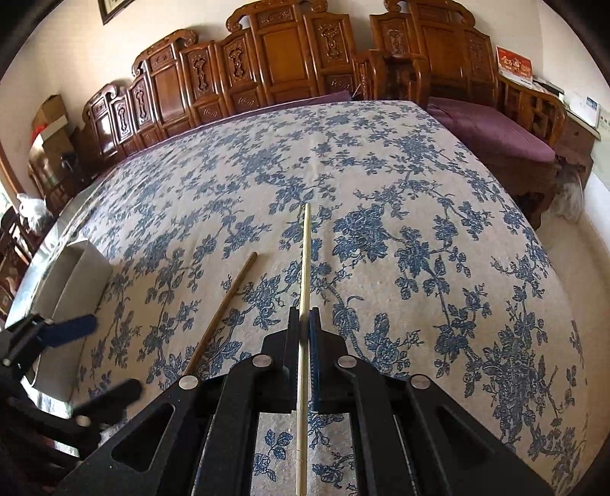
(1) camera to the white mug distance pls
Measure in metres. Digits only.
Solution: white mug not found
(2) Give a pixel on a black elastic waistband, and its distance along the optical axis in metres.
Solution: not in frame
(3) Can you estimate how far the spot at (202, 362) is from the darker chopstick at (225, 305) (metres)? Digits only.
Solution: 0.049
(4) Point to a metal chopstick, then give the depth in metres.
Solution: not visible
